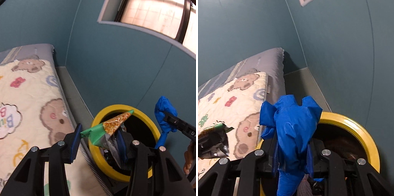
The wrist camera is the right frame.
lens-to-point at <362, 123> distance ... 411 mm
nearer the camera, the point at <338, 20> or the crumpled blue glove at <292, 129> ... the crumpled blue glove at <292, 129>
the point at <257, 56> distance to camera ... 1410 mm
distance camera to the point at <222, 26> ... 1233 mm
